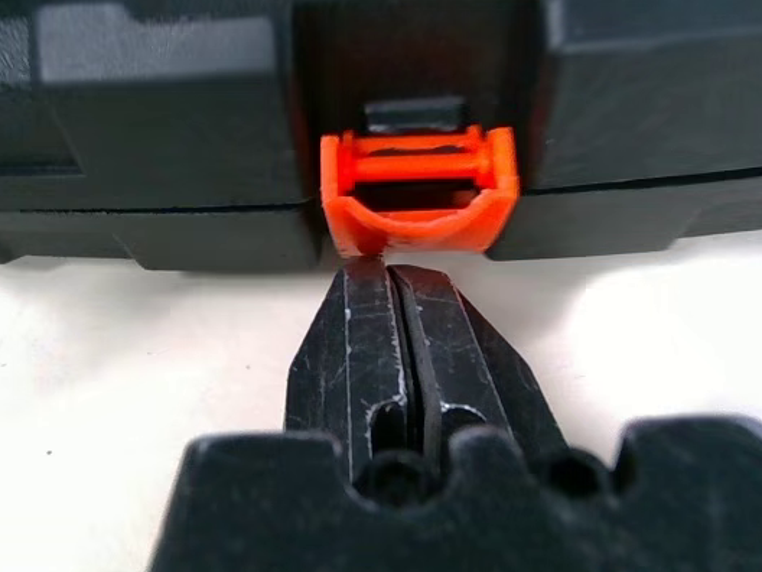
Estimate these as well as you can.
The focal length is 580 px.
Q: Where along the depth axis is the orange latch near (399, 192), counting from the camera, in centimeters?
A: It's roughly 9.4 centimeters from the lens.
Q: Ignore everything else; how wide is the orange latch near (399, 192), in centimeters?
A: Maybe 1.9 centimeters.
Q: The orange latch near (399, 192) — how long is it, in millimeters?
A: I make the orange latch near (399, 192) about 29 millimeters.
